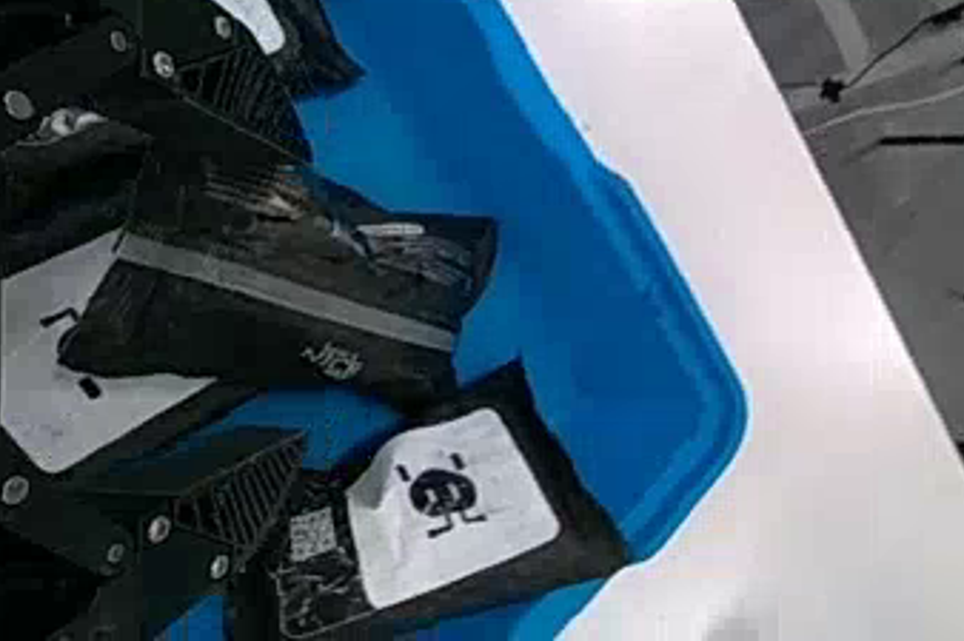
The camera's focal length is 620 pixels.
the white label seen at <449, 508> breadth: 6.3 cm.
